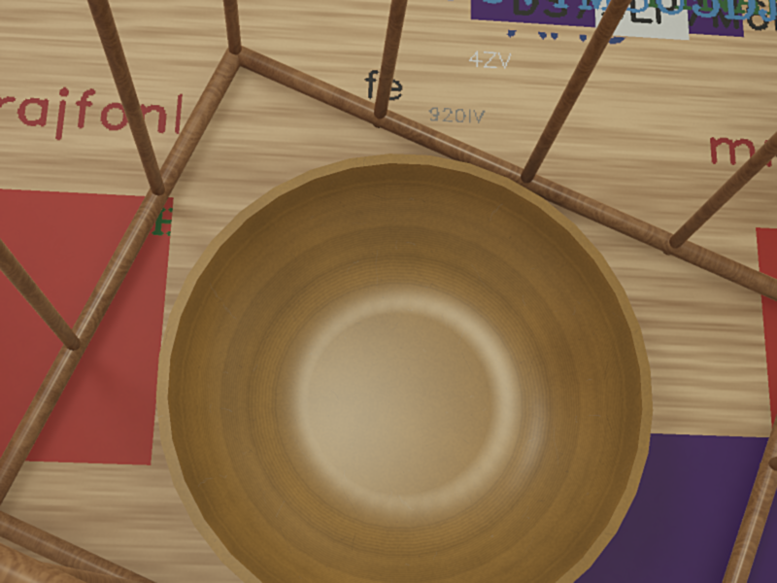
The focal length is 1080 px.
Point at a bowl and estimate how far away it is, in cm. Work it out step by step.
Location: (404, 383)
Edges: (158, 368), (649, 368)
Size in the image = 649 - 158 = 491 px
Physical size ≈ 13.5 cm
Distance from the camera = focal length × physical size / size in the image = 1080 × 13.5 / 491 = 29.7 cm
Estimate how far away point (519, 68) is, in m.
0.359
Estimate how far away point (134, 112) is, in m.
0.274
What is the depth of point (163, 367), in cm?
28.9
